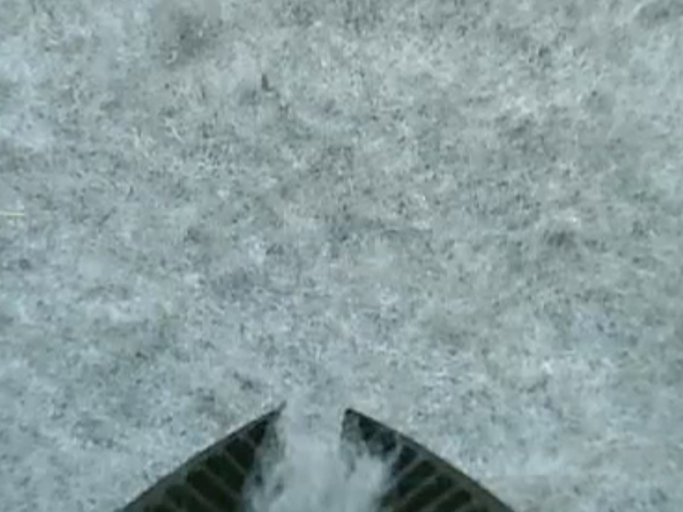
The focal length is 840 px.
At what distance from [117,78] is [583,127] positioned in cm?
8.1

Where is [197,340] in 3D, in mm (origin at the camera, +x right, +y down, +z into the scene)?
(-24, 14, 141)

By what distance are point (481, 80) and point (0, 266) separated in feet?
0.292

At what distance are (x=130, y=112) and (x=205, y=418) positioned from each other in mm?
55

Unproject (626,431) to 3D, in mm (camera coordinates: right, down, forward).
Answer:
(47, 29, 137)

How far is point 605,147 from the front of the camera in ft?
0.477

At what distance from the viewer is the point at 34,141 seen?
147 mm

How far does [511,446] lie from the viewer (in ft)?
0.450

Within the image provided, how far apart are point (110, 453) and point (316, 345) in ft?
0.127

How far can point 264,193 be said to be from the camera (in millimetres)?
145

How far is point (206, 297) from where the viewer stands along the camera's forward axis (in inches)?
5.61

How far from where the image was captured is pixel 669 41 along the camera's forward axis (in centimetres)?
14.9

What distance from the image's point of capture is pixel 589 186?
0.144 metres

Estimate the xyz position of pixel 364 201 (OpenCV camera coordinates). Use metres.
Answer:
(0.004, -0.009, 0.145)

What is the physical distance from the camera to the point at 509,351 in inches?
5.51

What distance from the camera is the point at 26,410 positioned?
14.0cm

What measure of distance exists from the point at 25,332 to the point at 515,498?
87mm

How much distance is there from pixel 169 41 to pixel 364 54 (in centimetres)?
3.4
